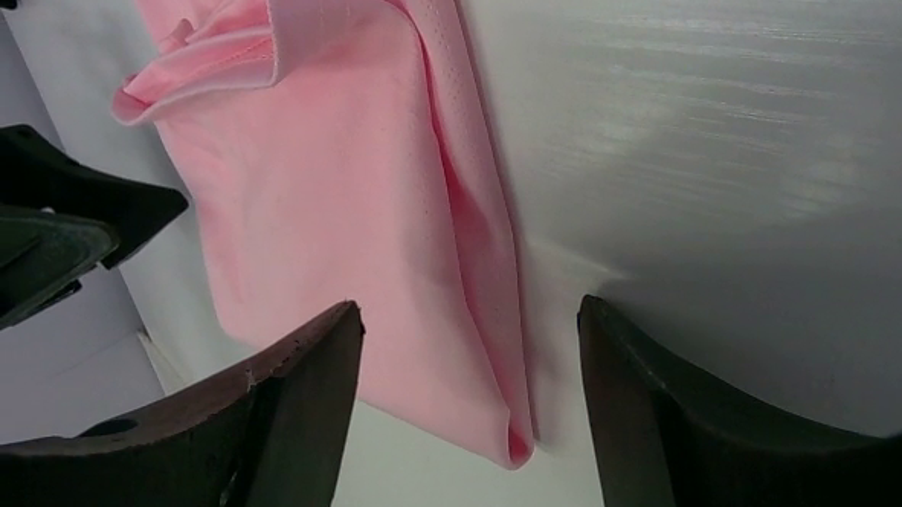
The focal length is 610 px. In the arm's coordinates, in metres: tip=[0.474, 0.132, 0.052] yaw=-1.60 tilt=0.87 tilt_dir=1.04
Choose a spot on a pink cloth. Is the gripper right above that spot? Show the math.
Pink cloth: at (310, 98)
Spot straight below the gripper: (536, 273)
Error right in the image ≈ -0.083 m
Error up in the image ≈ 0.036 m
Image right, in the arm's axes = (cos(yaw), sin(yaw)) = (cos(-1.60), sin(-1.60)) = (-0.029, -1.000)
Image up, in the arm's axes = (-sin(yaw), cos(yaw)) = (1.000, -0.029)
Move = error right × image right + error up × image up = -0.083 × (-0.029, -1.000) + 0.036 × (1.000, -0.029) = (0.038, 0.082) m
Goal = tip + move = (0.474, 0.132) + (0.038, 0.082) = (0.512, 0.214) m
Distance to move = √(0.038² + 0.082²) = 0.090 m
Lined up (within 0.02 m)? 0.090 ≥ 0.02, so no
